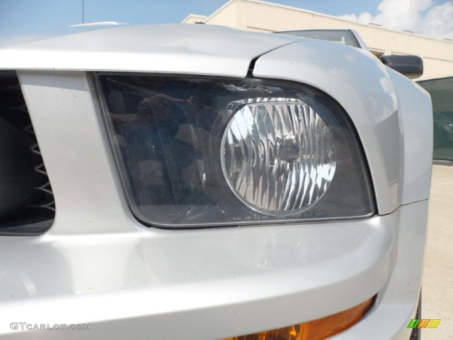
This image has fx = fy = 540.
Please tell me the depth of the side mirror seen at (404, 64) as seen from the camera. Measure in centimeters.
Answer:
I'd estimate 270.8 cm.
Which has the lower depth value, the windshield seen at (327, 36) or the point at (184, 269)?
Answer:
It looks like the point at (184, 269) is nearer.
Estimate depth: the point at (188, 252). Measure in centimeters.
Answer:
The camera is 128.4 cm from the point at (188, 252).
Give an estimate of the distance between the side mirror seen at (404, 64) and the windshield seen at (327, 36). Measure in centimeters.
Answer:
Around 60.3 cm, point to point.
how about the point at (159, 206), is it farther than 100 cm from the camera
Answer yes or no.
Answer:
Yes.
